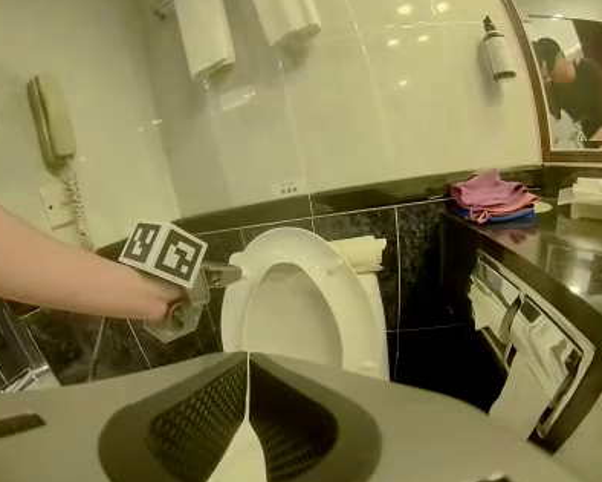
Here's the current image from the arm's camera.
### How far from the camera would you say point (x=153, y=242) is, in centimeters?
22.8 cm

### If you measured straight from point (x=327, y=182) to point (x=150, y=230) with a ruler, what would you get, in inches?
19.5 in

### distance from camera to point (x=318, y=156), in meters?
0.617 m

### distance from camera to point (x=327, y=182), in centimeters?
63.5 cm

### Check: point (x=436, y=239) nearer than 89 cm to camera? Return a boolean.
True

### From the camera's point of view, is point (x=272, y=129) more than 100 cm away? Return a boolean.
False

